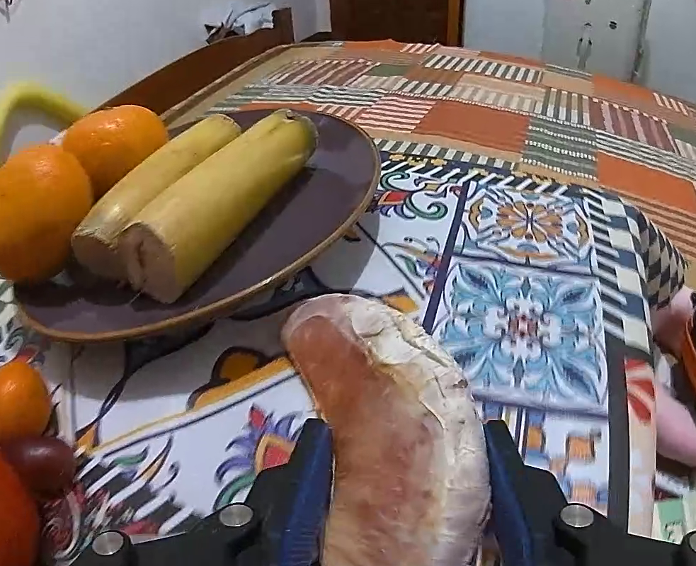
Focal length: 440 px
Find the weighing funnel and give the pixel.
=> No weighing funnel in this image.
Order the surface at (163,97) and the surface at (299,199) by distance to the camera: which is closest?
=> surface at (299,199)
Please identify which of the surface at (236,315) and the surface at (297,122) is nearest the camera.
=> surface at (236,315)
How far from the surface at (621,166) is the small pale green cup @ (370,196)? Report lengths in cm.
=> Not in the image.
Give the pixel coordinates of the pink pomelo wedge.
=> (401,460)
